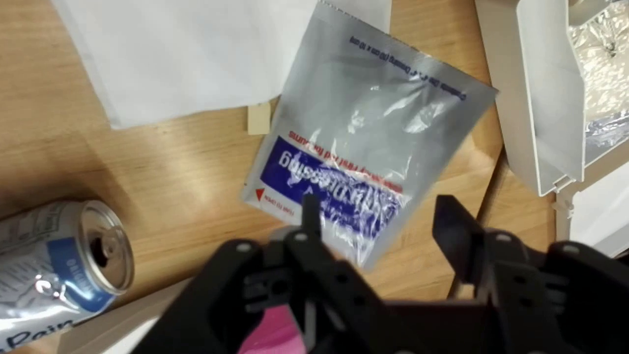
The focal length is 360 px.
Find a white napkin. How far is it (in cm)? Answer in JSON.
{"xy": [182, 54], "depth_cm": 18.7}
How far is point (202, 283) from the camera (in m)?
0.097
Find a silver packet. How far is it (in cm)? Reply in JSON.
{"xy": [364, 123], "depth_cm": 24.2}
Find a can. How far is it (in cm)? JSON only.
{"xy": [44, 270], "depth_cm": 17.1}
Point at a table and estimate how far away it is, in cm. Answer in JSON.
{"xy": [153, 167], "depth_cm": 22.1}
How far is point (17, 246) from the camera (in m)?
0.174
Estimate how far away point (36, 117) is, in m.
0.183
